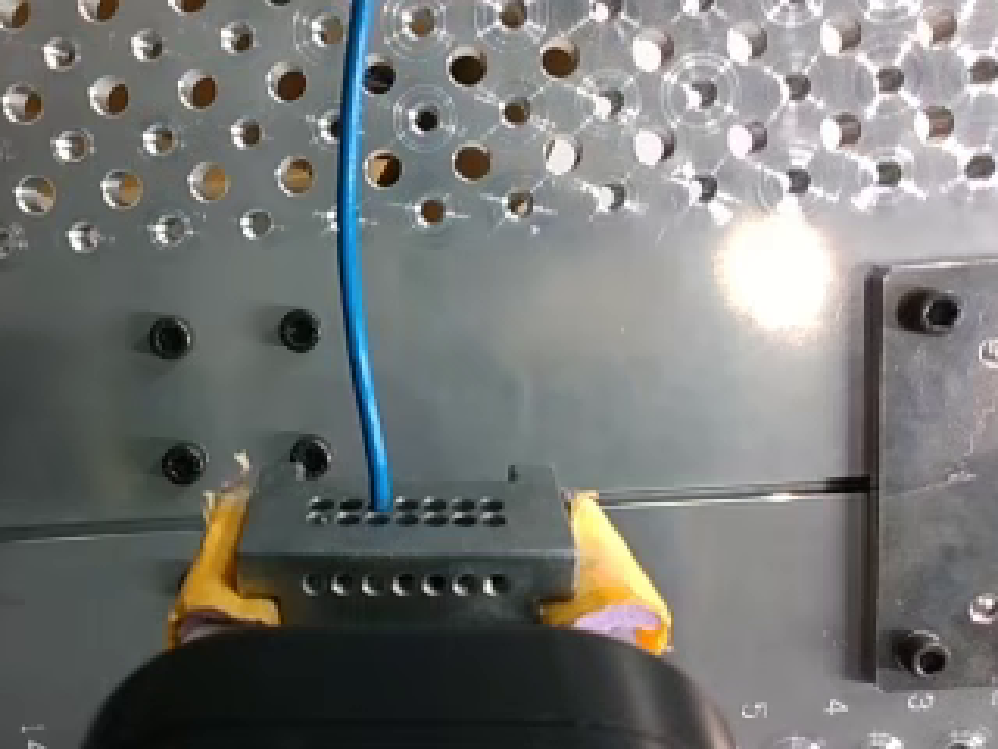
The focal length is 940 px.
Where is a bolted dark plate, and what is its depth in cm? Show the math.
Pixel: (959, 466)
Opposite edges: (962, 263), (962, 685)
Size in pixels = 685 - 263 = 422 px
Physical size ≈ 9.9 cm
Depth = focal length × physical size / size in pixels = 940 × 9.9 / 422 = 22.1 cm
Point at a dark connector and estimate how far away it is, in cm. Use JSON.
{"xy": [403, 532], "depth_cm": 11.5}
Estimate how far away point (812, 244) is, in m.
0.211
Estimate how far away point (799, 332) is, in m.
0.215
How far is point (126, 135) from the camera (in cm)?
21.3
